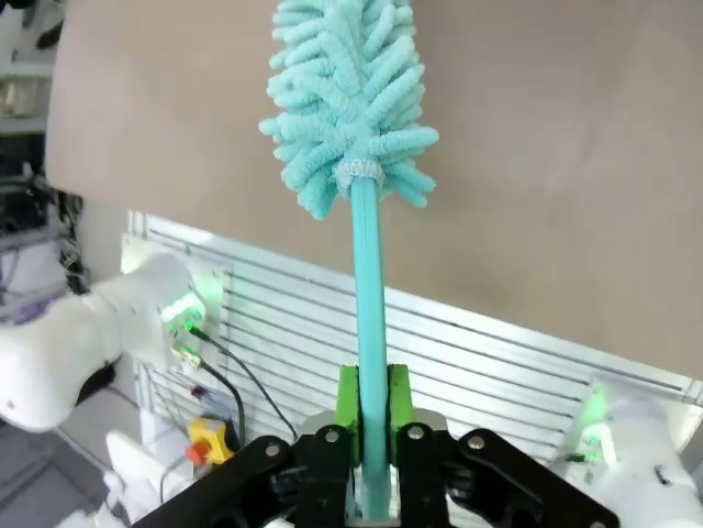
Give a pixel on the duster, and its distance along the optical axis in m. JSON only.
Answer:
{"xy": [346, 88], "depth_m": 0.126}

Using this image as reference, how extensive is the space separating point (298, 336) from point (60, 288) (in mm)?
1943

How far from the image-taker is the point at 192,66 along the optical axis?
1.270 feet

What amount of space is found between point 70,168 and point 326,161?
0.568m

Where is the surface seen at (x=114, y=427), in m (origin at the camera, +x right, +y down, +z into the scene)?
(-1.562, 1.017, 2.169)

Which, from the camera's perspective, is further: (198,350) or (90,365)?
(198,350)

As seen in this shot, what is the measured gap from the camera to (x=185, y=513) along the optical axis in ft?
0.251

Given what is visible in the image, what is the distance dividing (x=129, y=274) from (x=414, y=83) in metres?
0.570

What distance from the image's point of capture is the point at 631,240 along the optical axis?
304 mm

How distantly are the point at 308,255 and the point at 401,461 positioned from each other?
0.327m

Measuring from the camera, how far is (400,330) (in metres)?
0.550

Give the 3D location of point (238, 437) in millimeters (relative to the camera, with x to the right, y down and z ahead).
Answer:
(-208, 306, 681)

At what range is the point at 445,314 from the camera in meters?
0.523

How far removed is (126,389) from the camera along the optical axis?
6.442 ft

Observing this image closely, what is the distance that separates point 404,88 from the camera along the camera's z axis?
12.6 cm

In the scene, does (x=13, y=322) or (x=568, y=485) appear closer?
(x=568, y=485)

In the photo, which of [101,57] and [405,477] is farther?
[101,57]

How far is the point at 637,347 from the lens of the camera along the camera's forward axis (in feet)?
1.059
